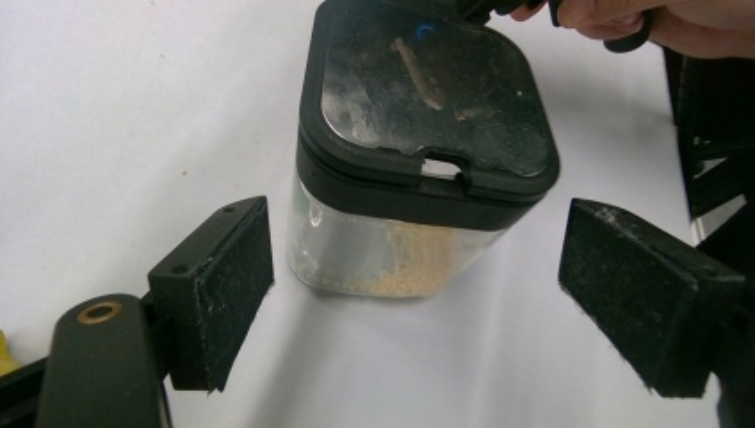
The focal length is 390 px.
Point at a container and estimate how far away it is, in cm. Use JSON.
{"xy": [428, 156], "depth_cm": 10.2}
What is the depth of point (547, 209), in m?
0.22
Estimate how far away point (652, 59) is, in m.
0.33
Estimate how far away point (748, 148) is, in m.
1.10
